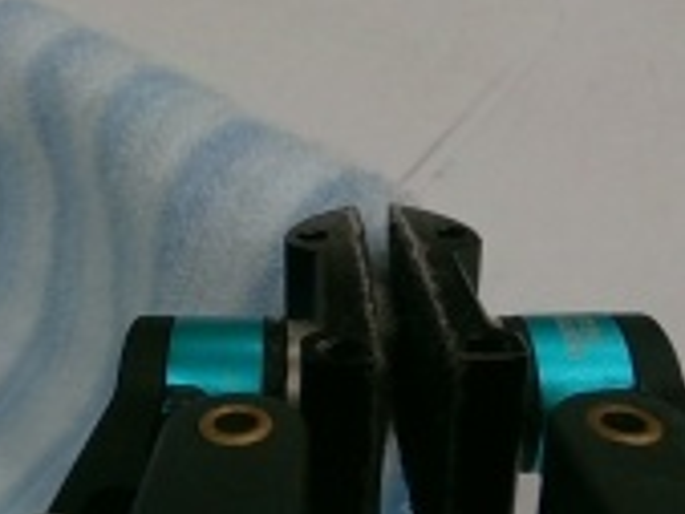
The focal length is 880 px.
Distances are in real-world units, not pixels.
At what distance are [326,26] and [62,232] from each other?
3.85 inches

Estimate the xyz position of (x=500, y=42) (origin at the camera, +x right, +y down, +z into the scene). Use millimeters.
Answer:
(39, -54, 224)

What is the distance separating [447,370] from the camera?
3.14 inches

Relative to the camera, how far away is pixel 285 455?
0.209ft

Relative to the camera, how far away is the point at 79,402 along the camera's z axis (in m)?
0.16

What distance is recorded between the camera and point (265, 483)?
0.199 feet

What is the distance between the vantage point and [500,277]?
18.0 cm

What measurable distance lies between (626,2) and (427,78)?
5.8 cm

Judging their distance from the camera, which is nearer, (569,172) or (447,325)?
(447,325)

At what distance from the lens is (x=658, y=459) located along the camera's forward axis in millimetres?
65

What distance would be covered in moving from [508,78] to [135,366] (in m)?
0.16

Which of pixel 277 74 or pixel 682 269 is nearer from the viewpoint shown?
pixel 682 269

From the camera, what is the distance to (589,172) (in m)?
0.20

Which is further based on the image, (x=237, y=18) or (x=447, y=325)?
(x=237, y=18)

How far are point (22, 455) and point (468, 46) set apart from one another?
143 mm

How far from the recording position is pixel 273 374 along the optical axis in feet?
0.26

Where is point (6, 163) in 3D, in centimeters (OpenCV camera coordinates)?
(-6.8, -1.9, 17.3)

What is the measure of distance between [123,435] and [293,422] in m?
0.02

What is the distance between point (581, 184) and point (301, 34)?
0.278ft

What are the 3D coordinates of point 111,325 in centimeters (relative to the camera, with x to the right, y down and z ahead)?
(-4.4, 1.3, 16.6)

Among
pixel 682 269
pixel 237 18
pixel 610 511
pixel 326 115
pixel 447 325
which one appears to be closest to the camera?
pixel 610 511

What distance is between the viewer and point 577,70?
0.22 metres

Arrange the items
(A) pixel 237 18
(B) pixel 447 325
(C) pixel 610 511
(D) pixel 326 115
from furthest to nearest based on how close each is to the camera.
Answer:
(A) pixel 237 18 → (D) pixel 326 115 → (B) pixel 447 325 → (C) pixel 610 511
